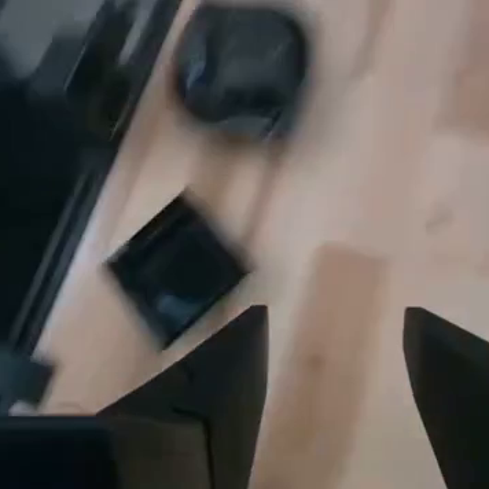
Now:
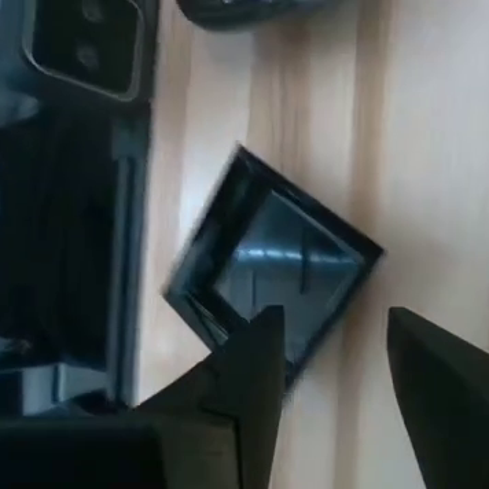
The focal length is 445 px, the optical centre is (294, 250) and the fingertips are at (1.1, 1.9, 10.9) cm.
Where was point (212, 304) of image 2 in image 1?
[136, 281]
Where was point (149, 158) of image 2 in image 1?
[107, 177]
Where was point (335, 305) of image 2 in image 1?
[213, 297]
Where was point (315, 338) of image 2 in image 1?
[195, 316]
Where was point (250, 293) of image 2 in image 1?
[162, 279]
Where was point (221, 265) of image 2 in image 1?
[147, 259]
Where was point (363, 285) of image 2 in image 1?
[232, 288]
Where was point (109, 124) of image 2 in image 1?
[80, 146]
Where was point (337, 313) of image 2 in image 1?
[212, 302]
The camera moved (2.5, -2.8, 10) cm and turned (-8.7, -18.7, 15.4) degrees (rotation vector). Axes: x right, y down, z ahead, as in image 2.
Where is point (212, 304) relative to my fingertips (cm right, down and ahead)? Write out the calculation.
In image 1: (136, 281)
Lens distortion: small
Corrected for the turn = (136, 281) rotated by (8.7, 18.7, -15.4) degrees = (290, 233)
Parallax in x = 290 - 212 = 78 px
Pixels from centre = 290 - 294 = -4 px
Depth = (focal length × move right - pixels from centre × move ahead) / parallax = (445 × 2.5 - (-4) × 10) / 78 = (1112.5 - (-40)) / 78 = 1152.5 / 78 = 14.8 cm
Right of the camera = (x - centre x) × depth / focal length = (212 - 294) × 14.8 / 445 = -2.7 cm
Down from the camera = (y - centre y) × depth / focal length = (304 - 250) × 14.8 / 445 = 1.8 cm
Offset = (right, down, depth) - fingertips = (-2.7, 1.8, 14.8) - (1.1, 1.9, 10.9) = (-3.8, -0.1, 3.9) cm
Between the fingers? no
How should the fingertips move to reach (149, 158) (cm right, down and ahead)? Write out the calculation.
In image 1: (107, 177)
Lens distortion: small
Corrected for the turn = (107, 177) rotated by (8.7, 18.7, -15.4) degrees = (238, 146)
Parallax in x = 238 - 149 = 89 px
Pixels from centre = 238 - 294 = -56 px
Depth = (focal length × move right - pixels from centre × move ahead) / parallax = (445 × 2.5 - (-56) × 10) / 89 = (1112.5 - (-560)) / 89 = 1672.5 / 89 = 18.8 cm
Right of the camera = (x - centre x) × depth / focal length = (149 - 294) × 18.8 / 445 = -6.1 cm
Down from the camera = (y - centre y) × depth / focal length = (158 - 250) × 18.8 / 445 = -3.9 cm
Offset = (right, down, depth) - fingertips = (-6.1, -3.9, 18.8) - (1.1, 1.9, 10.9) = (-7.2, -5.8, 7.9) cm
Between the fingers? no
